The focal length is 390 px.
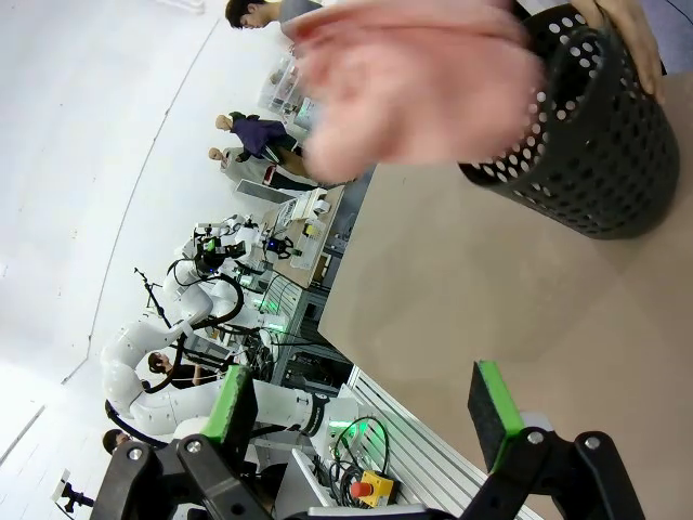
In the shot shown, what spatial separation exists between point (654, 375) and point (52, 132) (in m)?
4.651

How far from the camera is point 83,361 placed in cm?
350.6

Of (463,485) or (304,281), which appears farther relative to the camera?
(304,281)

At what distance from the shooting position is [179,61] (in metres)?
3.425

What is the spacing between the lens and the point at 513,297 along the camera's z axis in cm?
54.9

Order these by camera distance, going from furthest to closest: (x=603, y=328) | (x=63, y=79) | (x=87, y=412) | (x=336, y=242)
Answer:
1. (x=63, y=79)
2. (x=87, y=412)
3. (x=336, y=242)
4. (x=603, y=328)

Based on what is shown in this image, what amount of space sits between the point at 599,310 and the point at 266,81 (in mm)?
4082

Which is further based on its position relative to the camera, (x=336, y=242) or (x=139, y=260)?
(x=139, y=260)

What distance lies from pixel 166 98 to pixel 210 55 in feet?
2.119

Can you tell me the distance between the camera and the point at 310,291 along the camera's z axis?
183.8 cm

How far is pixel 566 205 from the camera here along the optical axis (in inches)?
13.25

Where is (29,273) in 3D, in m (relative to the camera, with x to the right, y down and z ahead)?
(-3.417, 0.066, 3.209)

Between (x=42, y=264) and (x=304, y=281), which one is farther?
(x=42, y=264)

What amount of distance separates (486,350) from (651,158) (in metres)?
0.371

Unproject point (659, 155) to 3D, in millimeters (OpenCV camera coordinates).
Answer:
(309, -111, 288)

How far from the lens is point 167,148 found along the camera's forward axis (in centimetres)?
355.9

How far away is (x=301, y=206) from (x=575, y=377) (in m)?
2.236

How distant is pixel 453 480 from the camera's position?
0.685m

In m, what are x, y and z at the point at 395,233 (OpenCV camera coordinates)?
(0.120, -0.086, 0.983)

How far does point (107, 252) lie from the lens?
3512 mm

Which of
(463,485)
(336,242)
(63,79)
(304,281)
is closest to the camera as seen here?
(463,485)

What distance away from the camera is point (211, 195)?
379.3 cm

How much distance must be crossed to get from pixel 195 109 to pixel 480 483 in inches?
158.22
